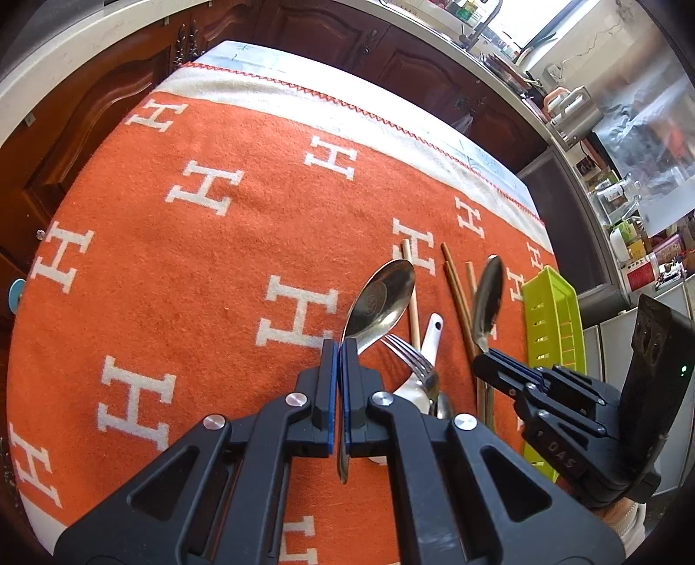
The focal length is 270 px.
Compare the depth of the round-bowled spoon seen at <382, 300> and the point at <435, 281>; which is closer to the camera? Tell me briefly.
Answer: The round-bowled spoon seen at <382, 300>, by the look of it.
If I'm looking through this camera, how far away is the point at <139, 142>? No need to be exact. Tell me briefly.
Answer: Estimated at 0.15 m.
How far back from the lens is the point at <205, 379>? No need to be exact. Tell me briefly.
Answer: Approximately 0.12 m.
